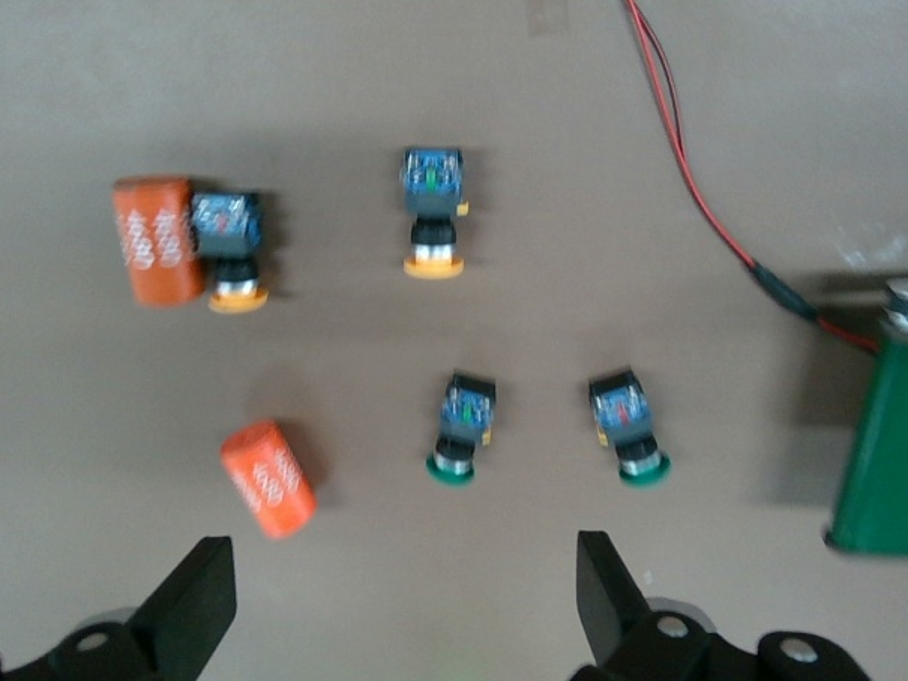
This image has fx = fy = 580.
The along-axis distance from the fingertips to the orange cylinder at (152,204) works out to 21.1 centimetres.
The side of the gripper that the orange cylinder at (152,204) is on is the left.
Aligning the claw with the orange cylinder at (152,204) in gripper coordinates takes 17.5 centimetres to the left and 12.2 centimetres up.
